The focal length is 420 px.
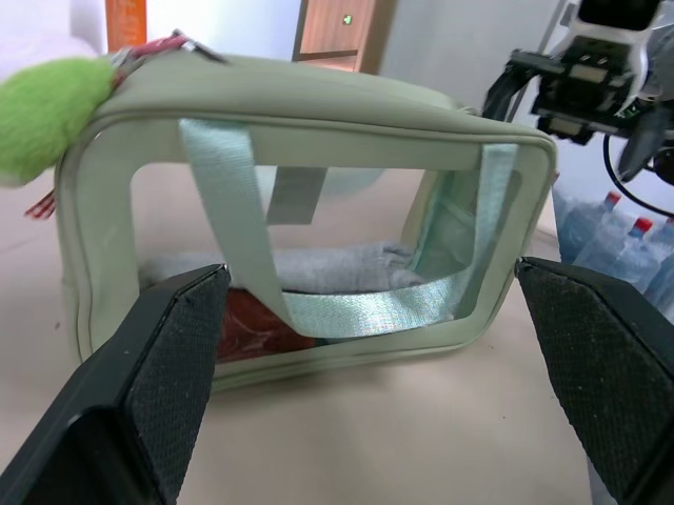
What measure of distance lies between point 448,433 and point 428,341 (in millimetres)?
63

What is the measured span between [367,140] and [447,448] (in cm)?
17.0

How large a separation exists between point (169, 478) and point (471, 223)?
0.225m

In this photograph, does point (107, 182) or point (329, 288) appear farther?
point (329, 288)

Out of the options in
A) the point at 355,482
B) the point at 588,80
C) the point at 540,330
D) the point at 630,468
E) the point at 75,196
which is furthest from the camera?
the point at 588,80

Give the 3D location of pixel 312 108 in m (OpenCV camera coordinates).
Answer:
(-0.010, -0.058, 0.164)

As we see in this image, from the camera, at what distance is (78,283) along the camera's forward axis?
0.167 meters

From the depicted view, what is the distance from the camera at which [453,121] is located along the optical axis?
0.632ft

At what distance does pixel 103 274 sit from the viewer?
0.553ft

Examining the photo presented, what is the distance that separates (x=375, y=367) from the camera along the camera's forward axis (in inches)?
10.36

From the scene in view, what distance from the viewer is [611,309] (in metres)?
0.070

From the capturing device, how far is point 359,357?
0.857ft

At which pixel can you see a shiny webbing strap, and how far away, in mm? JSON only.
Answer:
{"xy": [317, 306], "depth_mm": 214}

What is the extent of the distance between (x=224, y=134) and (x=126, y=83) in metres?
0.048

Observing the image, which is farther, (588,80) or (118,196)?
(588,80)

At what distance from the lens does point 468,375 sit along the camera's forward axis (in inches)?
10.84

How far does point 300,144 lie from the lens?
168 millimetres

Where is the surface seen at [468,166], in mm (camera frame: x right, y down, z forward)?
(66, -44, 209)
